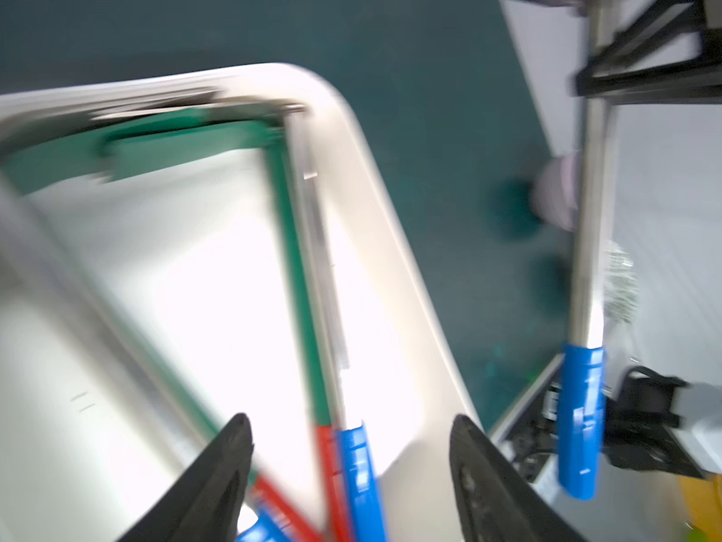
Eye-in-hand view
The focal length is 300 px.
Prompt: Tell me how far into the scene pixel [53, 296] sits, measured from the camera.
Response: 14.6 centimeters

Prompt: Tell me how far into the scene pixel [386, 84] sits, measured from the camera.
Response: 35.5 centimeters

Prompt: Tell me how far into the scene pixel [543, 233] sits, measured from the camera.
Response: 49.5 centimeters

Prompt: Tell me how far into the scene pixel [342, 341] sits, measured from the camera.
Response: 23.2 centimeters

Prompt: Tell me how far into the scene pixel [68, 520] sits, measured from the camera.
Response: 17.9 centimeters

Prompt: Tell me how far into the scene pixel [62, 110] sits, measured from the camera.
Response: 14.2 centimeters

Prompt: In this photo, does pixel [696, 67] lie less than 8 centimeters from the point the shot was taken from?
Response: No

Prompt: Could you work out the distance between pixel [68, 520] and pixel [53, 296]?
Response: 13.4 centimeters

